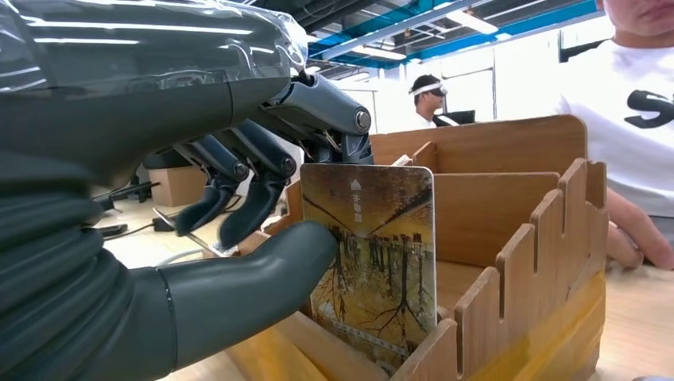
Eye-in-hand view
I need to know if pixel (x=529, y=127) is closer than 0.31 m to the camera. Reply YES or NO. YES
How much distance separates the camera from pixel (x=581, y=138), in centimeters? 17.1 cm
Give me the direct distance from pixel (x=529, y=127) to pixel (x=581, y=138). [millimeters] 25 mm
